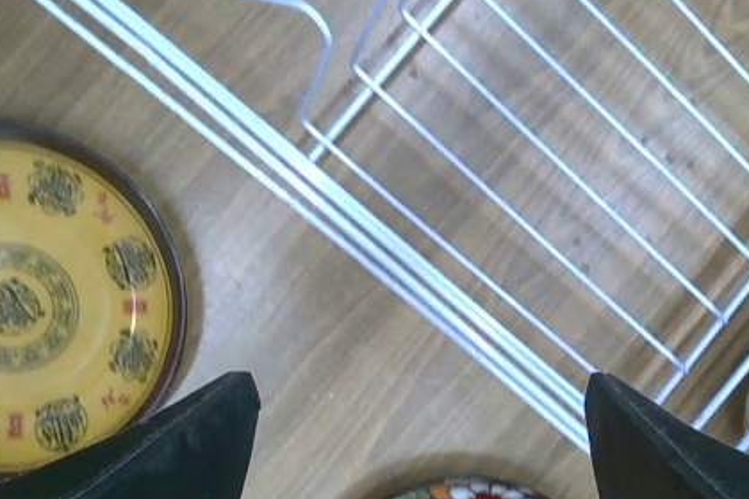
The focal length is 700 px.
Turning the image 90 degrees counterclockwise, in which half would the yellow-patterned plate at 29,291 land, bottom or top?
Answer: bottom
If only the right half of the picture were blacked out, would the yellow-patterned plate at 29,291 be mostly blacked out too?
Answer: no
